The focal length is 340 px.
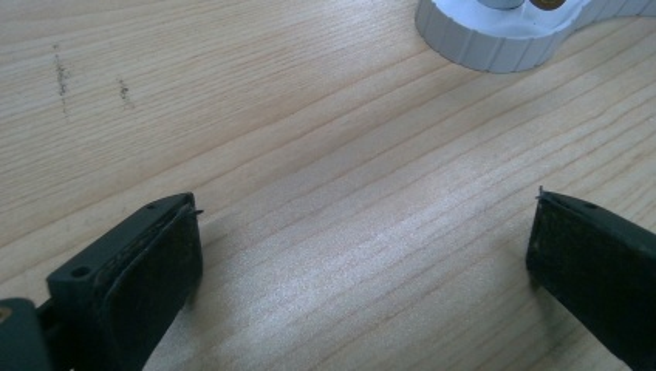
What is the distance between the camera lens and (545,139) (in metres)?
0.113

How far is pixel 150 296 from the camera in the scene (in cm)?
6.6

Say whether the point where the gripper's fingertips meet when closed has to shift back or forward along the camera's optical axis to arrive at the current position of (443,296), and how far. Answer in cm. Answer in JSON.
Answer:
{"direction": "back", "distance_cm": 2.3}

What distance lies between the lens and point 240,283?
0.093 metres

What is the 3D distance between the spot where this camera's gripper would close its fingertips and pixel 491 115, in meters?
0.058

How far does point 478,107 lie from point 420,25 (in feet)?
0.142

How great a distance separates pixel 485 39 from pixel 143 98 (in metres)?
0.125

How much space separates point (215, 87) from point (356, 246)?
0.258ft

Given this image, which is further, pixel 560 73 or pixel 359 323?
pixel 560 73

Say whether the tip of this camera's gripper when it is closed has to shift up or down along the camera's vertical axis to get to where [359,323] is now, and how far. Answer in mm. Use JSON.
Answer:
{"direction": "down", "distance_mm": 29}

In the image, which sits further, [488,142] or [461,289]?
[488,142]

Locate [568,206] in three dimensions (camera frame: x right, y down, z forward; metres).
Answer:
(0.053, 0.005, 0.074)

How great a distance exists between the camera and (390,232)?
0.325 feet

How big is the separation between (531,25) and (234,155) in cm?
11.3

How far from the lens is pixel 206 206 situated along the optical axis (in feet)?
0.339

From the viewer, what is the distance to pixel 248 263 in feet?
0.312

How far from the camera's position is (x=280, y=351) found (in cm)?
8.5

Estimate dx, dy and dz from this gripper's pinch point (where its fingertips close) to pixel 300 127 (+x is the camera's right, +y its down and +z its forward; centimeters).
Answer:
(-1.9, -2.8, 0.3)

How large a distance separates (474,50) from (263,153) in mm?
85

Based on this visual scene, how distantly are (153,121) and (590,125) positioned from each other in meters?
0.153

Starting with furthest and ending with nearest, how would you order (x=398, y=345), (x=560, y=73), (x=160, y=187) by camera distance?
(x=560, y=73) → (x=160, y=187) → (x=398, y=345)

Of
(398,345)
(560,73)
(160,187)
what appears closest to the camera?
(398,345)

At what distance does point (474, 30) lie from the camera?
0.117 metres

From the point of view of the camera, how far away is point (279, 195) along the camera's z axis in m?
0.105

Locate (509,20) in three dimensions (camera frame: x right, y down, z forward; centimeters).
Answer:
(6.5, -5.9, 12.0)

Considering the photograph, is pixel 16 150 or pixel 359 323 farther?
pixel 16 150

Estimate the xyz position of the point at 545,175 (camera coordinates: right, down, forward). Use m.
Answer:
(0.070, -0.003, 0.107)
